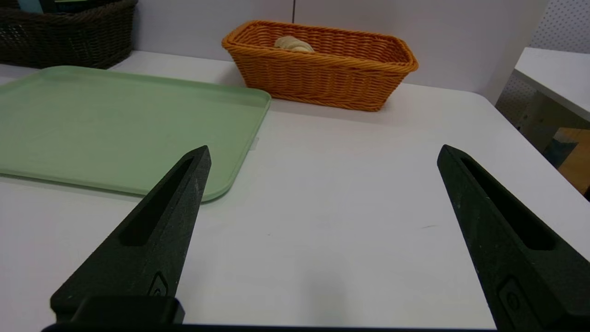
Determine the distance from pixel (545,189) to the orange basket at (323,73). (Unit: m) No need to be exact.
roughly 0.32 metres
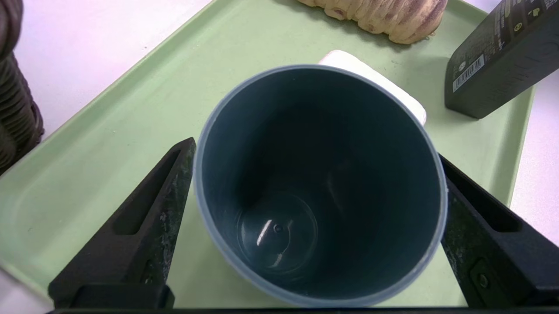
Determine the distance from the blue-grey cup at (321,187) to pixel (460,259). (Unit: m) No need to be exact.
roughly 0.07 metres
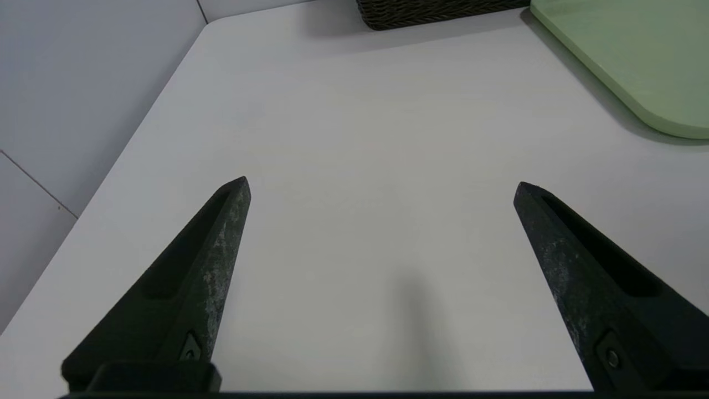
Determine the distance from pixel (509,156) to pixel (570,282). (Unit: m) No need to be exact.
roughly 0.17 metres
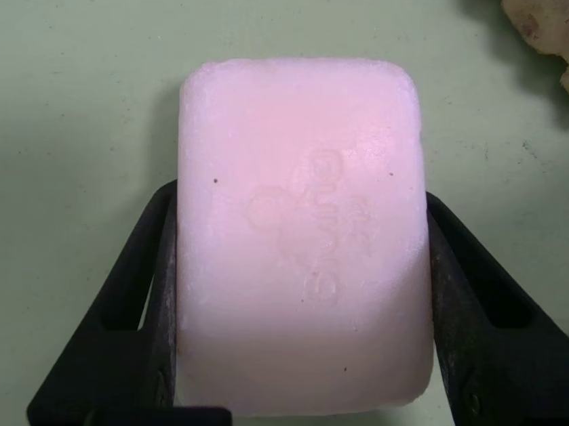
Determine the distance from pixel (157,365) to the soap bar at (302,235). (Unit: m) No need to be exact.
roughly 0.04 metres
